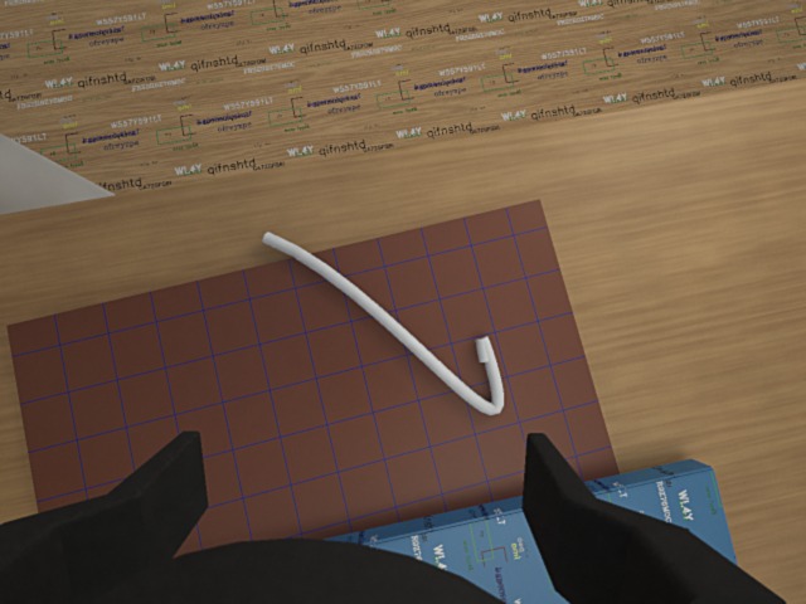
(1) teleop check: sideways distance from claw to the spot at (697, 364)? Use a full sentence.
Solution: Compared with the fingertips, the spot at (697, 364) sits off to the side by 0.157 m right.
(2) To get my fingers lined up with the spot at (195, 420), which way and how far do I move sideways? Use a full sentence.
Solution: Measured sideways from the fingers, the position of the spot at (195, 420) is 0.088 m left.
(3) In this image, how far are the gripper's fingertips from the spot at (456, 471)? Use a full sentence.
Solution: Right now, the spot at (456, 471) is 0.106 m from the gripper tips.
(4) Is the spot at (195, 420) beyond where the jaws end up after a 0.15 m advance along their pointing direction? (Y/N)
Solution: N
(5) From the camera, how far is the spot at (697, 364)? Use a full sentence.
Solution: Looking through the camera, the spot at (697, 364) is about 0.198 m away.
